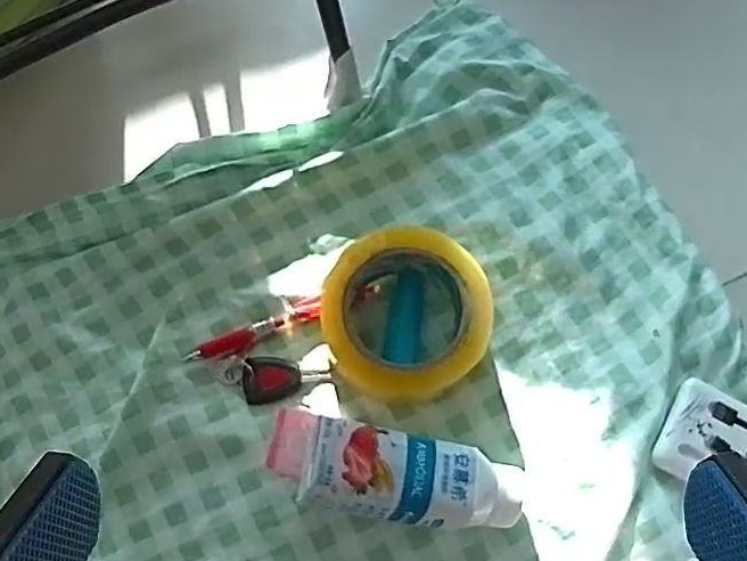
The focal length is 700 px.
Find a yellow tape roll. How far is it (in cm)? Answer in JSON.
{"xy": [428, 379], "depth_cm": 42.7}
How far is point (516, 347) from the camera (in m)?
0.477
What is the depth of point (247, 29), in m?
0.617
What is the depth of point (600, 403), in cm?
44.7
